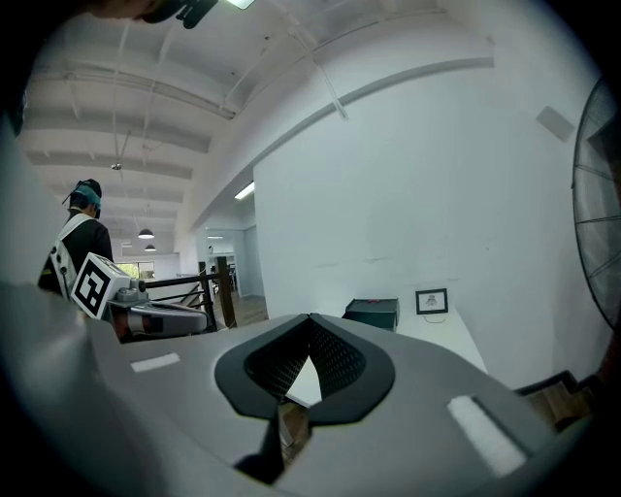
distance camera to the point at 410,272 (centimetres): 62.7
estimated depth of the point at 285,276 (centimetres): 111.5
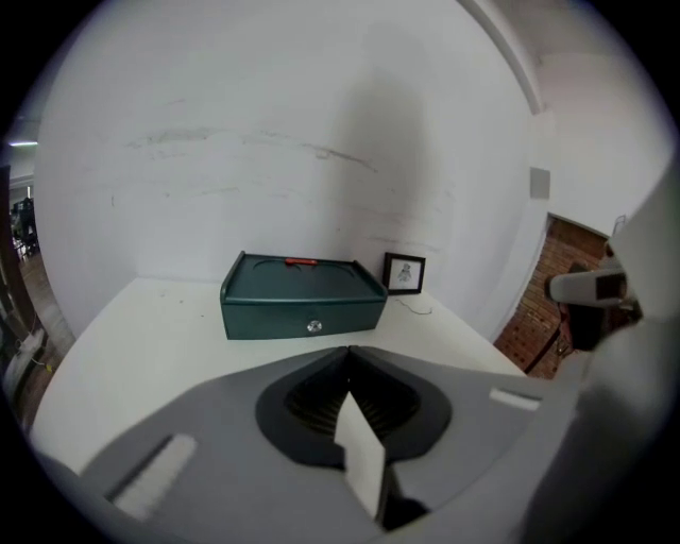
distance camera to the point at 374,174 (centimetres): 30.7
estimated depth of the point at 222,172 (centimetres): 21.1
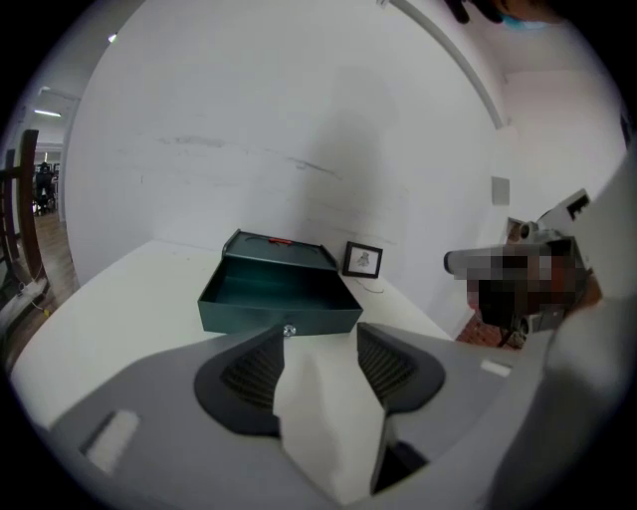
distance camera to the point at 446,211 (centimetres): 59.4
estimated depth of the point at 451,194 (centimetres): 56.9
